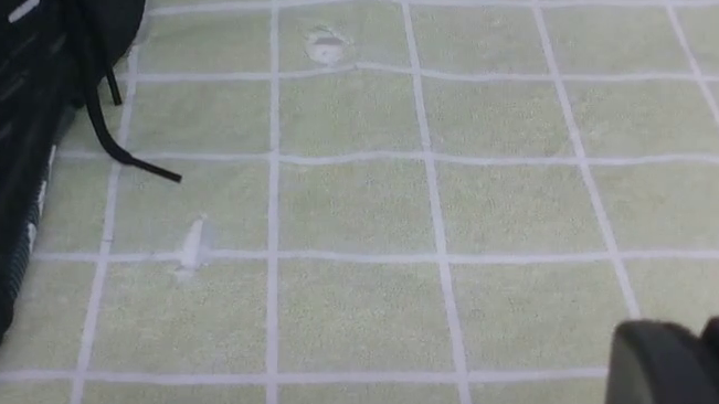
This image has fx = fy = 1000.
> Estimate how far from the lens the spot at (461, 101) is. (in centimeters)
33.8 centimetres.
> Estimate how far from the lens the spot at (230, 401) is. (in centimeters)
25.2 centimetres.
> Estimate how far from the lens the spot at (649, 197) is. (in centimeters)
31.1 centimetres.
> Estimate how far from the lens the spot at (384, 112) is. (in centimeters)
33.2 centimetres.
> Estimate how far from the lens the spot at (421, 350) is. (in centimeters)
26.6 centimetres.
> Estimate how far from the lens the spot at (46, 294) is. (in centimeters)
27.2 centimetres.
